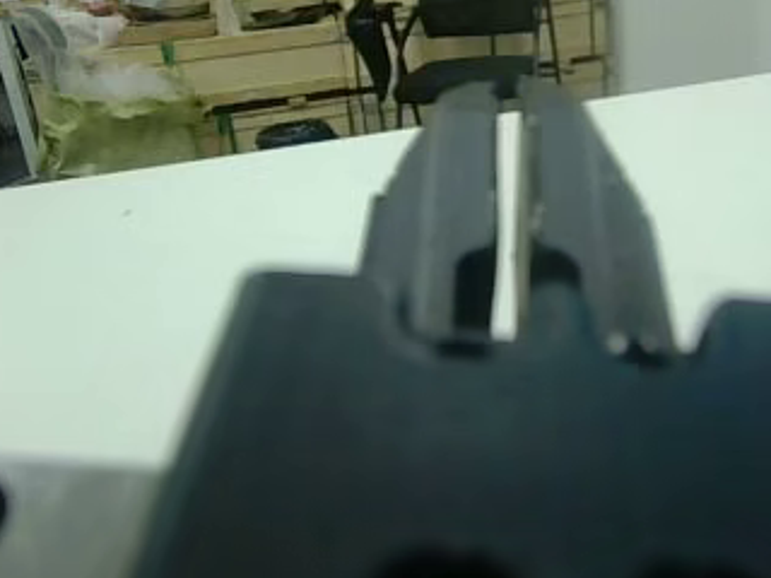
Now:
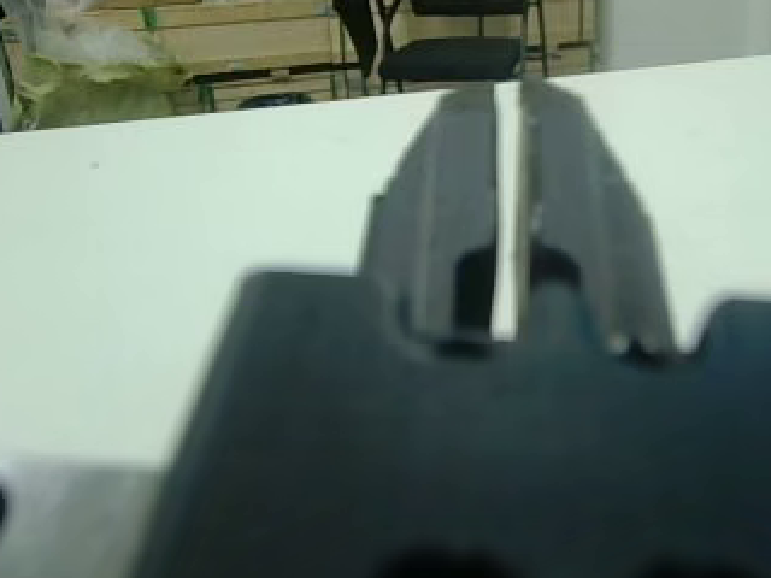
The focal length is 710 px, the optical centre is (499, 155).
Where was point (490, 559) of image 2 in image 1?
on the gripper
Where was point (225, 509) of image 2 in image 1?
on the gripper
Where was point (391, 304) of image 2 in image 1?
on the gripper
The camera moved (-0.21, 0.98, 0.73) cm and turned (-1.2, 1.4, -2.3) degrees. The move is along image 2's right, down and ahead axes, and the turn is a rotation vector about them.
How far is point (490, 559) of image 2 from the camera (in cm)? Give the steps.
Match in image 1: it moves with the camera, so can't triangulate
Estimated depth ~ 4.5 cm
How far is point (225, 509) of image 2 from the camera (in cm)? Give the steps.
Match in image 1: it moves with the camera, so can't triangulate
Estimated depth ~ 4.8 cm
